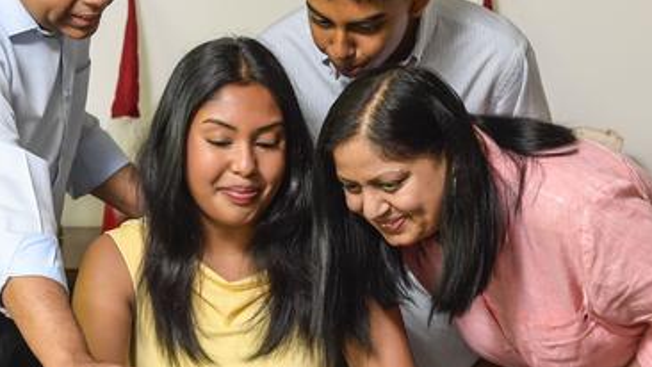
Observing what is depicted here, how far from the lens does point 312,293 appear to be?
6.86 feet

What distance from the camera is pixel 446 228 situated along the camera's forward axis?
197 centimetres

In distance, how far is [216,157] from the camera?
2039mm

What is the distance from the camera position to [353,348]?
2087 mm

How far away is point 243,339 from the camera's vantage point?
210cm

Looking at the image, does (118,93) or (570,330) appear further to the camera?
(118,93)

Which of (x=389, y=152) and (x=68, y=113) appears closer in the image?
(x=389, y=152)

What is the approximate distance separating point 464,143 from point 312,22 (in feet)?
1.15

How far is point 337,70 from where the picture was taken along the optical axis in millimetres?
2226

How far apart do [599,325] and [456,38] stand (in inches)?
21.9

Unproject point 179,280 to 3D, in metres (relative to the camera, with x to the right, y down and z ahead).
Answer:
(-0.19, 0.13, 2.12)

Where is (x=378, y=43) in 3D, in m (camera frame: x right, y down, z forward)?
(0.07, -0.19, 2.17)

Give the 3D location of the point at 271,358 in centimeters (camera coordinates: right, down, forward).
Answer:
(-7, 23, 209)

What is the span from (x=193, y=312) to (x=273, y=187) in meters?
0.20

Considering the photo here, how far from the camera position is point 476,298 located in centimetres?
209

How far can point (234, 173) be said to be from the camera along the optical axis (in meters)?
2.03

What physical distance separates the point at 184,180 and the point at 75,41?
0.30 metres

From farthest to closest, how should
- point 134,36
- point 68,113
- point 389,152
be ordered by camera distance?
point 134,36 → point 68,113 → point 389,152

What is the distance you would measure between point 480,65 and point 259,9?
0.83 meters

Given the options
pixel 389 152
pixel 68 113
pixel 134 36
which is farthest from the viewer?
pixel 134 36

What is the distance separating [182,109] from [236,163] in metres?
0.10

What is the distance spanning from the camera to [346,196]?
6.58 feet
